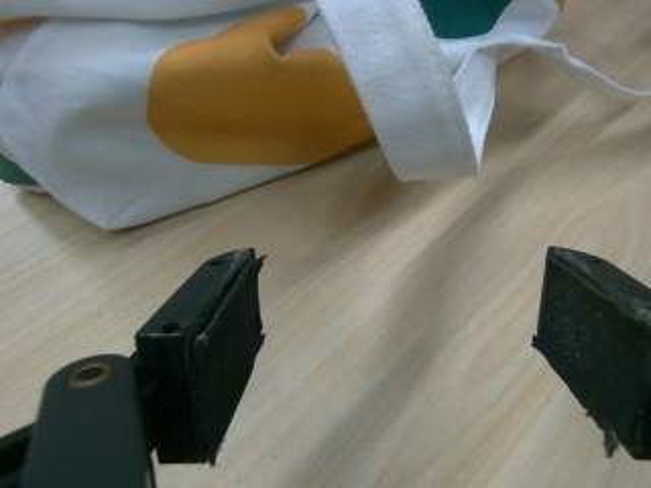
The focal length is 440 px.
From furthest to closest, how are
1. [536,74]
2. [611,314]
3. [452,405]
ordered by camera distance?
1. [536,74]
2. [452,405]
3. [611,314]

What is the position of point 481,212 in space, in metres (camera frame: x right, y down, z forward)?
(0.075, -0.015, 0.205)

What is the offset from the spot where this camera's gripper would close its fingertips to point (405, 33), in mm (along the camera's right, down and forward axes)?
(1, -63, 3)

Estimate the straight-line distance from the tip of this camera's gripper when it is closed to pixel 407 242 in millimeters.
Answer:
84

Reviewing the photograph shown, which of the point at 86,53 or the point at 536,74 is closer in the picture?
the point at 86,53

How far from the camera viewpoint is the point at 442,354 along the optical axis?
0.161m

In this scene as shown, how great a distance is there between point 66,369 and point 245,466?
0.286 feet

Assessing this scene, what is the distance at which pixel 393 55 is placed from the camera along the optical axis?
11.7cm

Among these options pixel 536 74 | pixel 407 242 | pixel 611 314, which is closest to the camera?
pixel 611 314

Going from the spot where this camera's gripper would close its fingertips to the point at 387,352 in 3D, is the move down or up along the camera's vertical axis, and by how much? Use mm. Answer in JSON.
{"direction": "down", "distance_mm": 33}

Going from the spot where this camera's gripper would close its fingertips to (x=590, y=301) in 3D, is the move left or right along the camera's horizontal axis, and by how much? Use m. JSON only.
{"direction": "right", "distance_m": 0.029}

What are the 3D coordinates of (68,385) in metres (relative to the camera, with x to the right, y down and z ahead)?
(-0.036, 0.020, 0.066)

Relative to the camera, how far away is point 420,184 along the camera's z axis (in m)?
0.218

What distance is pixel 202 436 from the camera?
71 millimetres

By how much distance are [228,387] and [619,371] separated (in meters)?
0.068

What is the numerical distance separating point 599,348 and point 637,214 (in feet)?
0.555

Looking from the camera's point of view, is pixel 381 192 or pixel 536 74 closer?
pixel 381 192

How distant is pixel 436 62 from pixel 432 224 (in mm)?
95

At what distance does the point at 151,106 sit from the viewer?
16.7cm

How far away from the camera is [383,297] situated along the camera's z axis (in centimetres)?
17.7

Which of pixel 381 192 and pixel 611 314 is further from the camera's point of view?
pixel 381 192

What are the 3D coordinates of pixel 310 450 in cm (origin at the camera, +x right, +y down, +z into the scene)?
(-0.5, 6.6, 14.2)

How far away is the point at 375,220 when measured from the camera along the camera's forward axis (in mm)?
203

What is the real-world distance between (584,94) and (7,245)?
323mm

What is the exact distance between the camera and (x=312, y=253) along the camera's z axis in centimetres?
19.2

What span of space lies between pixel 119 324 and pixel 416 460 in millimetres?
118

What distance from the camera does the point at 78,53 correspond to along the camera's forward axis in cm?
16.1
